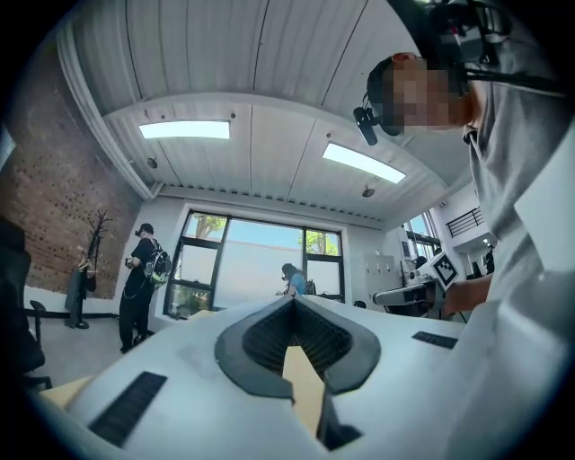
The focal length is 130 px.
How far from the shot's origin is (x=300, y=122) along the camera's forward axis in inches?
50.51

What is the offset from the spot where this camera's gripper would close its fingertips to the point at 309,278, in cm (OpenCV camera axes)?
(39.6, 92.6, 253.6)

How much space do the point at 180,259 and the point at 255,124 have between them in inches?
104.99

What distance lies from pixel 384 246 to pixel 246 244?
10.881ft

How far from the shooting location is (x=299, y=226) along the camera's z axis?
9.969ft

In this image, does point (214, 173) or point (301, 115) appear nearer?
point (301, 115)

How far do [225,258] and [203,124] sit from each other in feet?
7.224

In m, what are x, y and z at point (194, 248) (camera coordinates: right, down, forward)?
(-1.882, 0.368, 2.356)

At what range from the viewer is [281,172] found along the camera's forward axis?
6.626 ft

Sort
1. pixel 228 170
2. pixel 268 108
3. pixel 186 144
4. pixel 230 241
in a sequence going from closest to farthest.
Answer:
pixel 268 108
pixel 186 144
pixel 228 170
pixel 230 241

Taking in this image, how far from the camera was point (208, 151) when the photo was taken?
1627 millimetres

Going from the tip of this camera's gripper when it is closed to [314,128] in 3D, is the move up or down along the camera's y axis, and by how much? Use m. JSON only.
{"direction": "up", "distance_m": 1.224}

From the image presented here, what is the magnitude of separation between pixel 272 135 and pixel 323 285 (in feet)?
9.056

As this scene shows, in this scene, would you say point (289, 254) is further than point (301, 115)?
Yes

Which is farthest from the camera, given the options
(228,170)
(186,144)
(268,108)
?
(228,170)

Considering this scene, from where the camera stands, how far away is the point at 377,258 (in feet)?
7.586

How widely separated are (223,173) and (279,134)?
1.185m

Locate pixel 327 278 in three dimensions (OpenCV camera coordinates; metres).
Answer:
(0.803, 1.023, 2.729)

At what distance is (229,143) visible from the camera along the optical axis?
1.531 meters

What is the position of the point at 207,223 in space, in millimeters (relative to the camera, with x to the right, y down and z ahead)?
(-1720, -141, 2610)

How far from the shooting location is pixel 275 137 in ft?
4.845

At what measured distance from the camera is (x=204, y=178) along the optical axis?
2.123 meters

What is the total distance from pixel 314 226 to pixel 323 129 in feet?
6.646

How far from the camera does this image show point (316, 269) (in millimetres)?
2743

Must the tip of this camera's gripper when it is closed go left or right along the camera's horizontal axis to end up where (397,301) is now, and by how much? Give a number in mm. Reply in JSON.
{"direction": "right", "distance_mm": 188}

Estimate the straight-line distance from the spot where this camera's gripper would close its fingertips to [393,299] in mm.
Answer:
216
